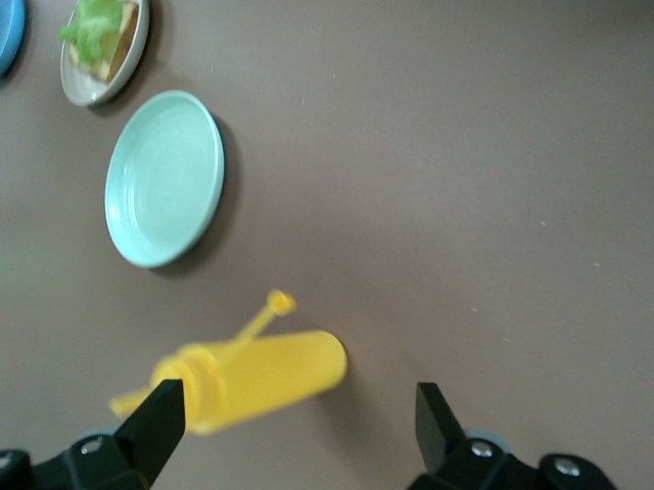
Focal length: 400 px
Is the yellow squeeze bottle less than 80mm from where the fingers end? True or false?
Answer: True.
In the photo, does the mint-green plate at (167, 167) appear to the left of the hand? True or false?
Answer: True.
In the wrist-mounted camera's picture, how far above or below the tool's aim does the mint-green plate appear?
Answer: In the end effector frame, the vertical misalignment between the approach axis and the mint-green plate is 117mm up.
